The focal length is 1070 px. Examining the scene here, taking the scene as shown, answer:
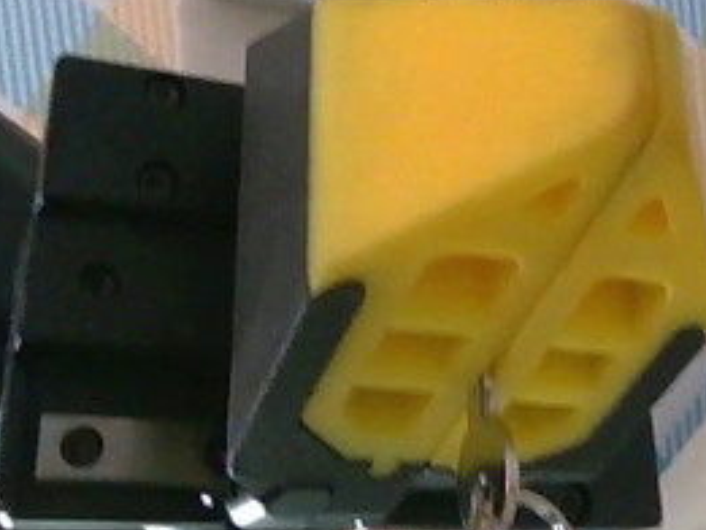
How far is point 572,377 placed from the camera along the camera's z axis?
0.422 ft

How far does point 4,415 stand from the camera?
15.5 centimetres

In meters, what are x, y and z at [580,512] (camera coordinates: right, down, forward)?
(0.036, 0.039, 0.169)

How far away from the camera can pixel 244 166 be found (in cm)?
14.1

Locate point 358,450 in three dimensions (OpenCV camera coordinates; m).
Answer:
(0.001, 0.023, 0.132)

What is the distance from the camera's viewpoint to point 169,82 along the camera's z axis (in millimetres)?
167

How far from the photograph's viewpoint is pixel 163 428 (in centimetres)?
16.1

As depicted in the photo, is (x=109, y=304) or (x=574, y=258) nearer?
(x=574, y=258)

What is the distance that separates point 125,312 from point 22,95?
0.640 meters

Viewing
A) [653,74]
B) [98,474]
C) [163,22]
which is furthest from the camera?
[163,22]

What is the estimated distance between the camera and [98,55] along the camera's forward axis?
75.1 cm

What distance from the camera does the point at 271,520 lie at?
0.478 ft

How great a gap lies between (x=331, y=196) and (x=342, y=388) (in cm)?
2.5

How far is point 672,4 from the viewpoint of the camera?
2.516 ft

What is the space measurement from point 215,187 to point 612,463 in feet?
0.246

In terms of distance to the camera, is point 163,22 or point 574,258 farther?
point 163,22

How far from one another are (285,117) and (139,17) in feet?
2.156
